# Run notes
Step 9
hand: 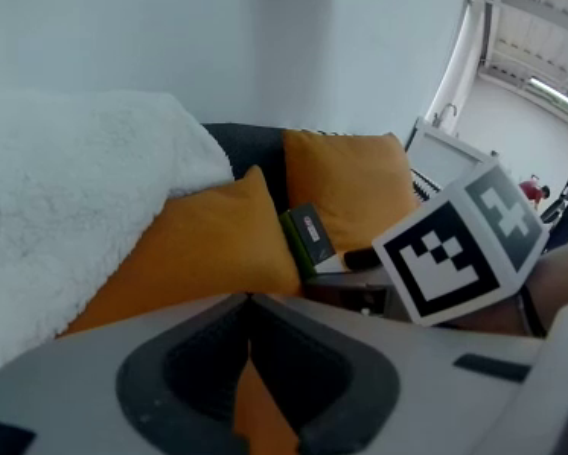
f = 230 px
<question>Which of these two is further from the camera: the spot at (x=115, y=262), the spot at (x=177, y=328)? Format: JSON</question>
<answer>{"estimate": "spot at (x=115, y=262)"}</answer>
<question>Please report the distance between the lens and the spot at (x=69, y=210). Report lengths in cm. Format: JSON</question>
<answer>{"estimate_cm": 9.7}</answer>
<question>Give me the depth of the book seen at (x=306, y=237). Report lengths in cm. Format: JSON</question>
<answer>{"estimate_cm": 24.1}</answer>
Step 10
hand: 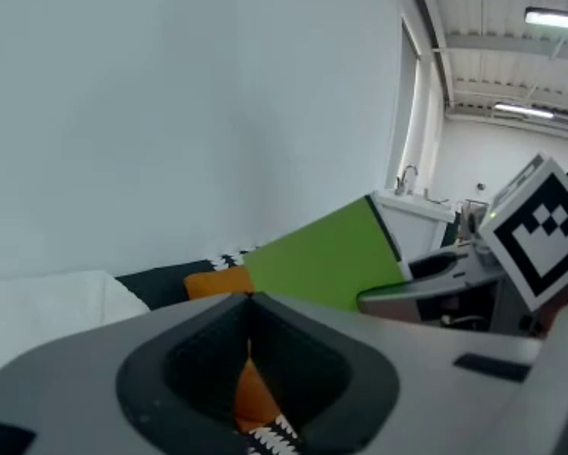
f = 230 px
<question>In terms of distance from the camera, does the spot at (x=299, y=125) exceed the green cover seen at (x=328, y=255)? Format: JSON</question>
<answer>{"estimate": true}</answer>
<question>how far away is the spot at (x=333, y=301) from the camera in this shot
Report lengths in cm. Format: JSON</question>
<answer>{"estimate_cm": 22.0}</answer>
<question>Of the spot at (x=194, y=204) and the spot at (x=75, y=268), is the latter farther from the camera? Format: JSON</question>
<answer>{"estimate": false}</answer>
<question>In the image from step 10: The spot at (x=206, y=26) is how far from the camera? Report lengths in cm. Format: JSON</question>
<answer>{"estimate_cm": 36.4}</answer>
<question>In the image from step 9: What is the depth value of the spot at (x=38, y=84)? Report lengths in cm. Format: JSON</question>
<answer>{"estimate_cm": 12.1}</answer>
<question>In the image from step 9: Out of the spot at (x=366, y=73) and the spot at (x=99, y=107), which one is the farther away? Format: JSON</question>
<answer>{"estimate": "spot at (x=366, y=73)"}</answer>
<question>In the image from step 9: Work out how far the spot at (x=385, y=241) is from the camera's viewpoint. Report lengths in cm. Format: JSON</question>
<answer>{"estimate_cm": 14.9}</answer>
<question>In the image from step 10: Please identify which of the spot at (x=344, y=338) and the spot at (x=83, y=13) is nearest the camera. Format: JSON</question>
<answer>{"estimate": "spot at (x=344, y=338)"}</answer>
